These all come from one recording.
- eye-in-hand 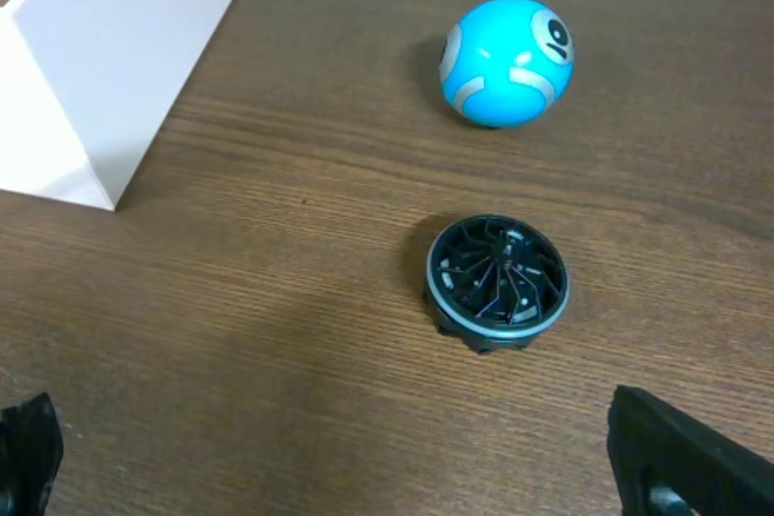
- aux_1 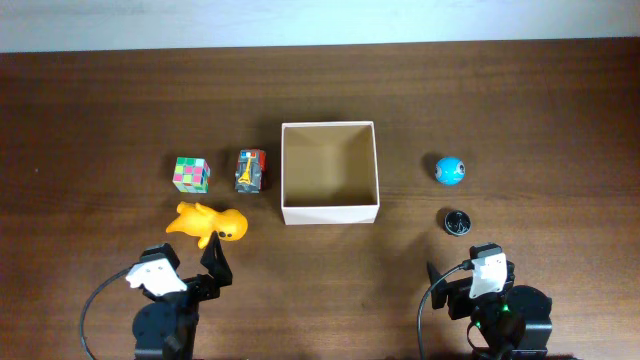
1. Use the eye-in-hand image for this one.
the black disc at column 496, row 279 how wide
0.052 metres
